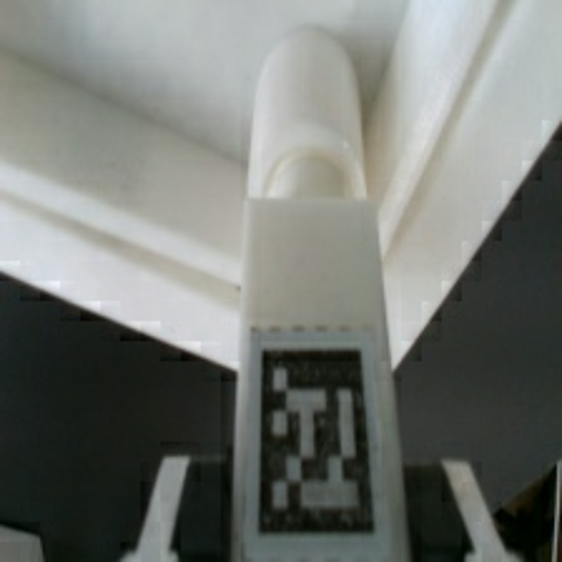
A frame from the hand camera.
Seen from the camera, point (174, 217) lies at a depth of 120 millimeters.
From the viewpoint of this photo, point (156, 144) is 127 millimeters away.
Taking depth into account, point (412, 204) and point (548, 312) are 99 millimeters apart.
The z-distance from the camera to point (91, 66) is 122 millimeters.
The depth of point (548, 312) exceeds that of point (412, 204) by 59 millimeters.
